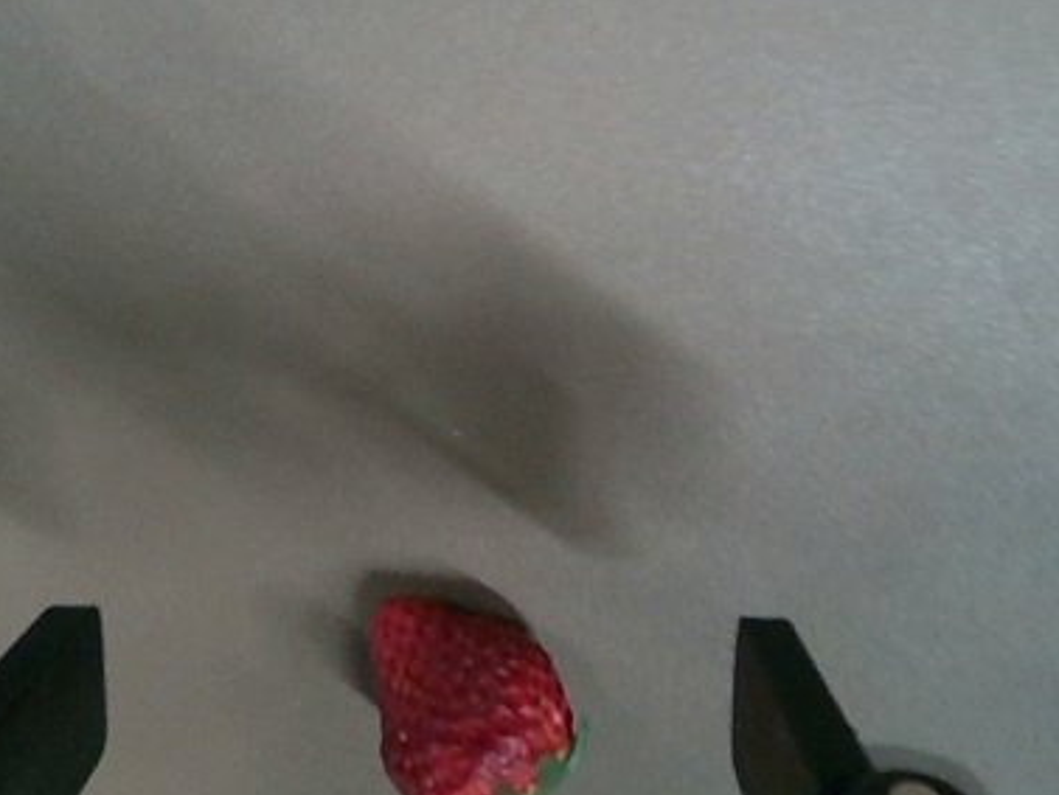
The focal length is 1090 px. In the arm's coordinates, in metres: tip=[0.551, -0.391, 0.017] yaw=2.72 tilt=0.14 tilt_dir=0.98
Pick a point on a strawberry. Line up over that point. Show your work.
Strawberry: pixel (476, 717)
Where the gripper would land: (430, 608)
Offset right in the picture ≈ 0.007 m
Offset up in the picture ≈ -0.013 m
Picture right, in the arm's axes = (cos(yaw), sin(yaw)) = (cos(2.72), sin(2.72)) = (-0.912, 0.409)
Picture up, in the arm's axes = (-sin(yaw), cos(yaw)) = (-0.409, -0.912)
Move = offset right × picture right + offset up × picture up = 0.007 × (-0.912, 0.409) + (-0.013) × (-0.409, -0.912) = (-0.001, 0.015) m
Target = tip + move = (0.551, -0.391) + (-0.001, 0.015) = (0.550, -0.376) m
Length of the move = √((-0.001)² + 0.015²) = 0.015 m
Already lined up (within 0.02 m)? 0.015 < 0.02, so yes
